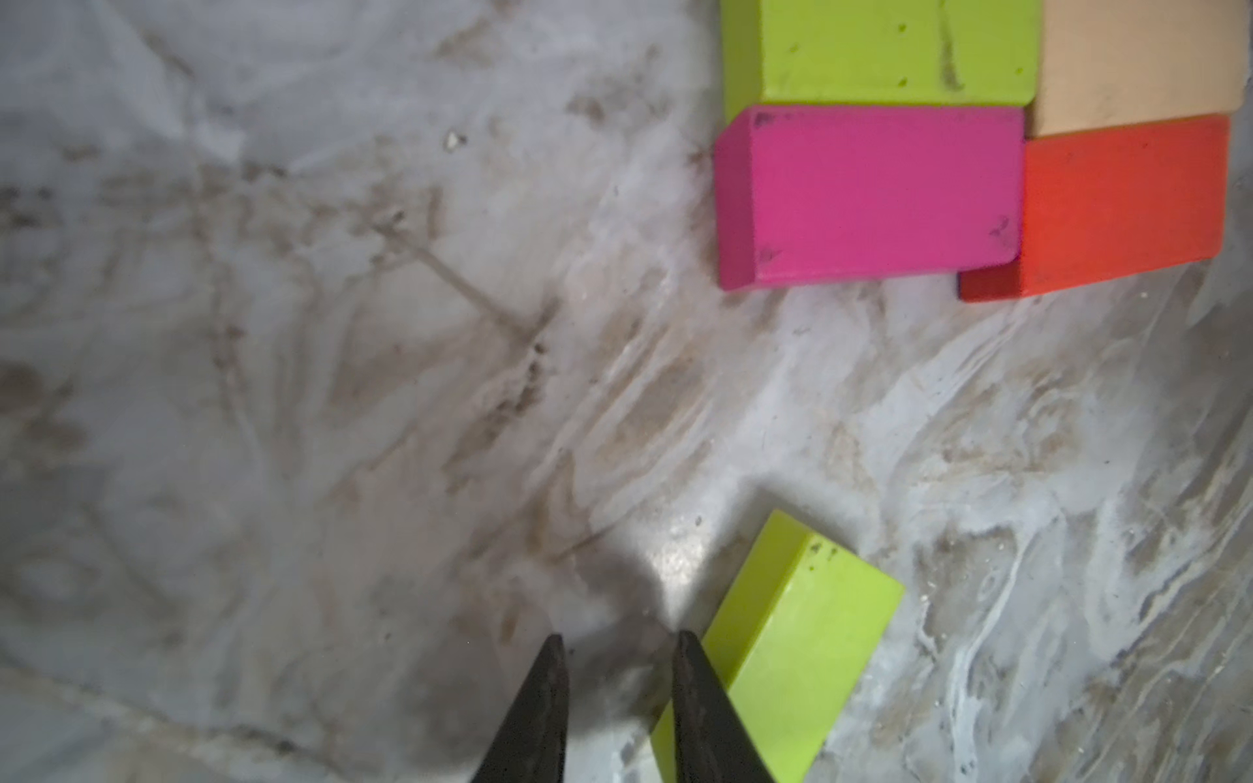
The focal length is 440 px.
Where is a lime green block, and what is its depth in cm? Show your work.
Position in the image: (933, 53)
Endpoints: (723, 61), (1037, 61)
Span in the image = 1037 - 723 = 314 px
True span: about 6.1 cm
Depth = focal length * true span / span in the image = 440 * 6.1 / 314 = 8.5 cm
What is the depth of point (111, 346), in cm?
7.2
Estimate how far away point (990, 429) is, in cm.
11.5
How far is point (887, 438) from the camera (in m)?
0.108
